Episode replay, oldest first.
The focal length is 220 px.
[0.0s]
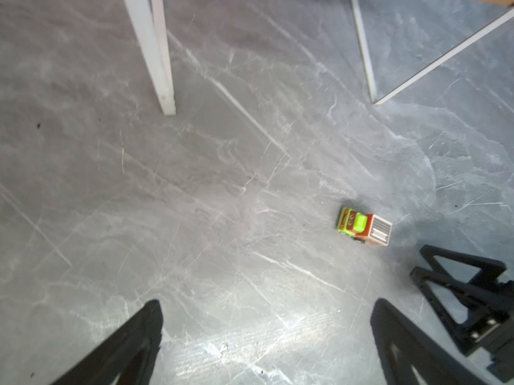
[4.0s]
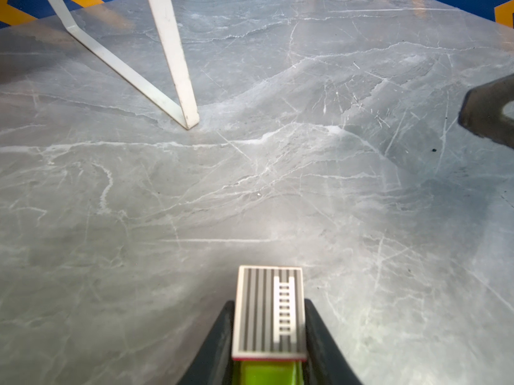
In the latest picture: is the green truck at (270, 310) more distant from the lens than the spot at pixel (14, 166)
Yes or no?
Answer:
No
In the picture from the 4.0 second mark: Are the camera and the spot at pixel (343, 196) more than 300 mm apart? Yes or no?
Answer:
No
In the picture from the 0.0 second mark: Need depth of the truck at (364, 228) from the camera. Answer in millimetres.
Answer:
244 mm
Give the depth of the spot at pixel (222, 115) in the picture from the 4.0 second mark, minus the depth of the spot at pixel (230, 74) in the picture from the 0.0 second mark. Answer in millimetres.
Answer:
-75 mm
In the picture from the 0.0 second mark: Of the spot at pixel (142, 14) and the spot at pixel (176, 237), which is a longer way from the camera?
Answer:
The spot at pixel (176, 237)
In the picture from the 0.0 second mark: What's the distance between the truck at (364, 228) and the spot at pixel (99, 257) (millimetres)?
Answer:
272 mm
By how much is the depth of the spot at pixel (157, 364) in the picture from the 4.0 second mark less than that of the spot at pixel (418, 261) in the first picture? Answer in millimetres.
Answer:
191 mm
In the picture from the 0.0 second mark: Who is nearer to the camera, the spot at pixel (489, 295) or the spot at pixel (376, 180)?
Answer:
The spot at pixel (489, 295)
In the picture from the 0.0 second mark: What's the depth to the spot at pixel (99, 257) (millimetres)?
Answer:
207 mm
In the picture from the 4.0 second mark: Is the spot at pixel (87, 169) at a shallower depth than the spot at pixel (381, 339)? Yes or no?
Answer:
No
